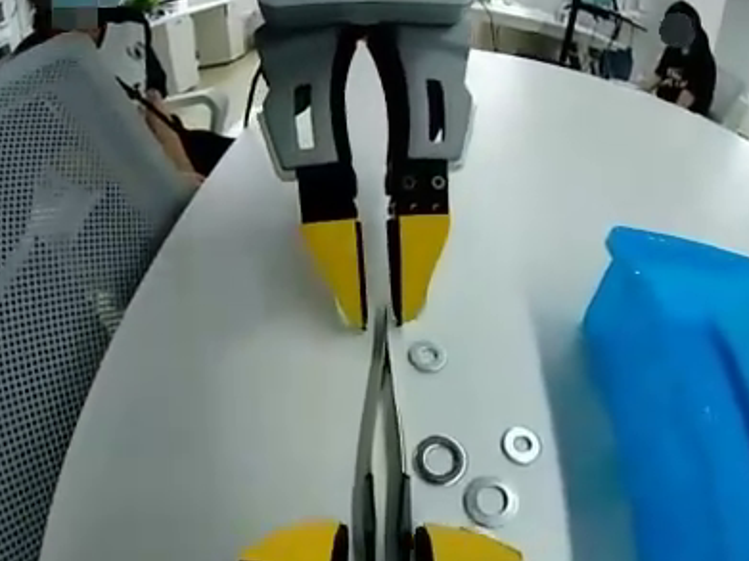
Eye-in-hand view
Prompt: To end up at the blue container at pixel (x=709, y=368), should the washer at pixel (x=441, y=477) be nudged left or right?
Response: Right

Prompt: Based on the image, is the washer at pixel (x=441, y=477) more than 4 cm across? (yes/no)
Response: No

Prompt: The blue container at pixel (x=709, y=368) stays where it is. Does the washer at pixel (x=441, y=477) need to move up or down in the image to get there?
Response: Up

